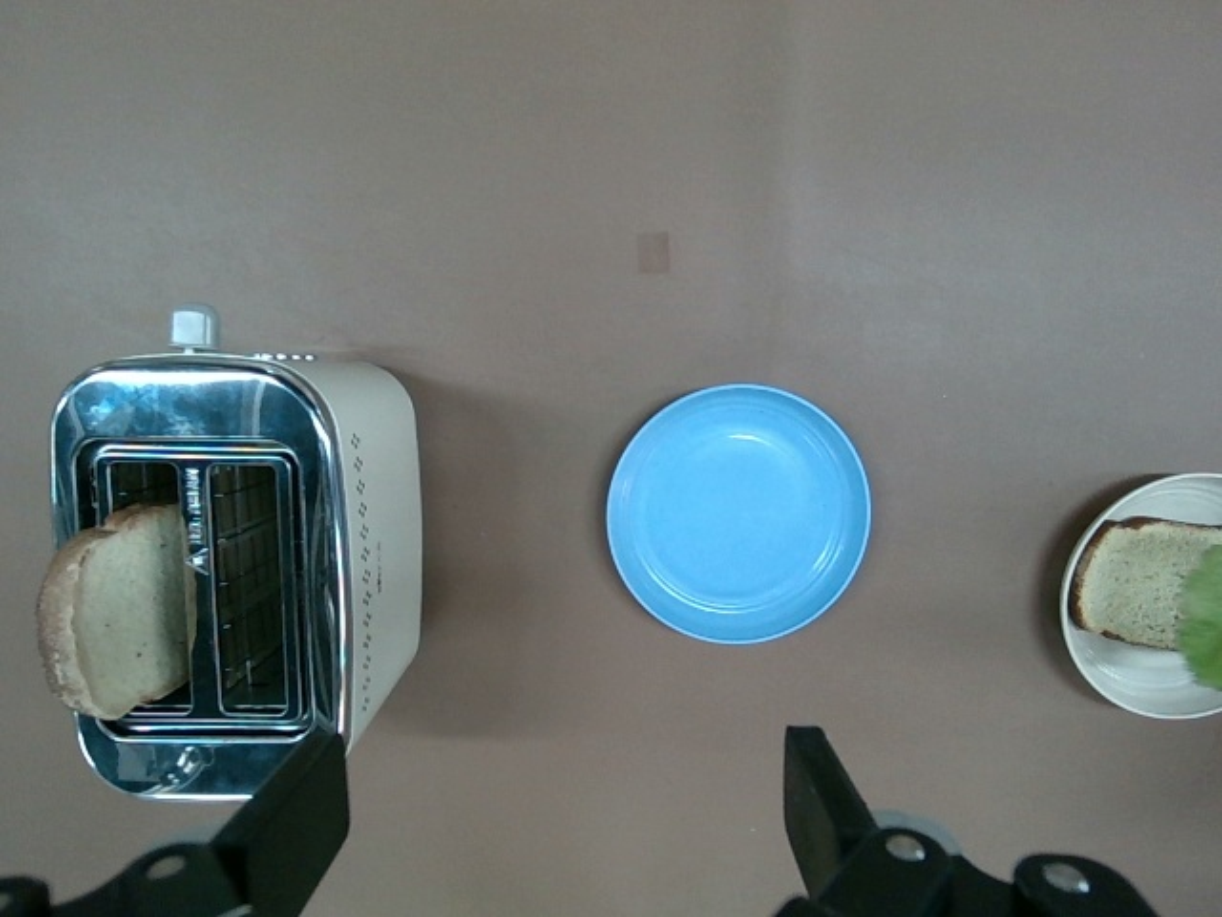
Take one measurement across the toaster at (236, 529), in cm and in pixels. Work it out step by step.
True size ~ 24.7 cm
Edges: (236, 356), (236, 797)
Apparent size = 797 - 356 = 441 px
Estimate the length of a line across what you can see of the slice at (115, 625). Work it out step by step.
True size ~ 10.2 cm
Edges: (115, 514), (115, 717)
Apparent size = 717 - 514 = 203 px
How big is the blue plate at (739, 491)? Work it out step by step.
True size ~ 19.9 cm
Edges: (608, 513), (869, 513)
Apparent size = 869 - 608 = 261 px
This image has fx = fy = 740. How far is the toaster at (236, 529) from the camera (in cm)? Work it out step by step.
Depth = focal length * true size / apparent size = 740 * 24.7 / 441 = 41.4 cm
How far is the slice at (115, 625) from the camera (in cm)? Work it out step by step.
Depth = focal length * true size / apparent size = 740 * 10.2 / 203 = 37.2 cm
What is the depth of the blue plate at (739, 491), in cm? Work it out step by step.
Depth = focal length * true size / apparent size = 740 * 19.9 / 261 = 56.4 cm
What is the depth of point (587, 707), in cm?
59.7
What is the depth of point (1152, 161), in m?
0.546
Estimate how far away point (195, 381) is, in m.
0.376
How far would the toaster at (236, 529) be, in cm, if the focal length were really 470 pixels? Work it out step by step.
Depth = focal length * true size / apparent size = 470 * 24.7 / 441 = 26.3 cm
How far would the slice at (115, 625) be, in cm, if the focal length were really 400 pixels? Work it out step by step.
Depth = focal length * true size / apparent size = 400 * 10.2 / 203 = 20.1 cm
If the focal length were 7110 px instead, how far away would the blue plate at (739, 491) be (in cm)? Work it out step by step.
Depth = focal length * true size / apparent size = 7110 * 19.9 / 261 = 542.1 cm
